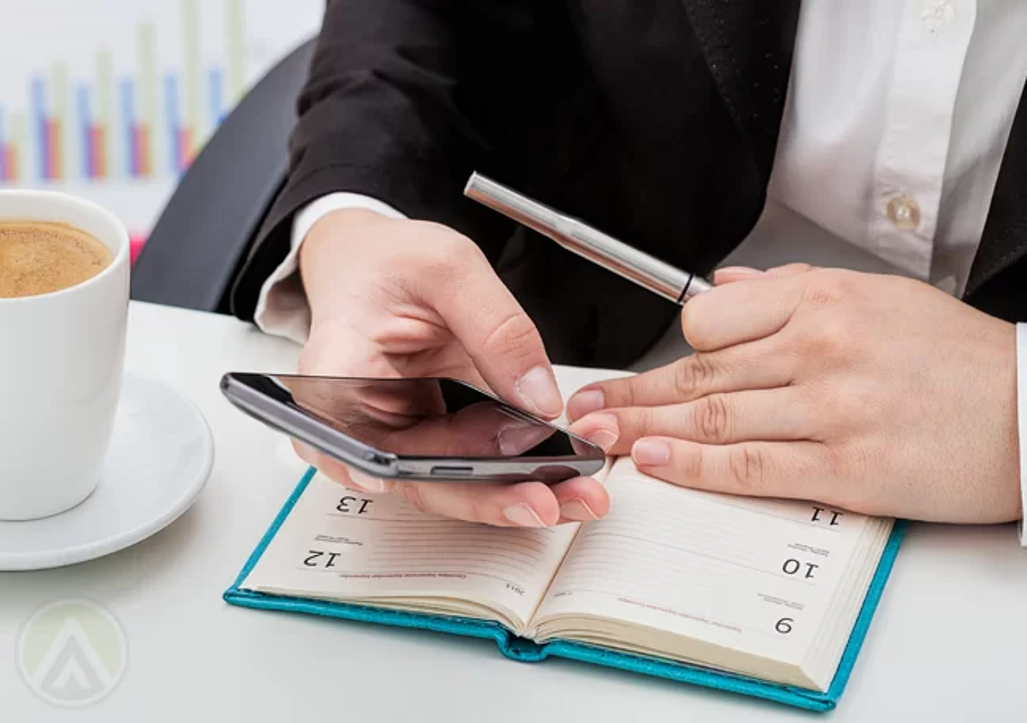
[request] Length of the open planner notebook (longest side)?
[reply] close to 21 cm
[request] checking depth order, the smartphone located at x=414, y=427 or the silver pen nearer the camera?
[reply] The smartphone is the nearer one.
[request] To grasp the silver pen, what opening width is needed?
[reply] I'd say 1 cm.
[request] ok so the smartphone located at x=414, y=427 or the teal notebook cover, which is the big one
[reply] bigger is the teal notebook cover
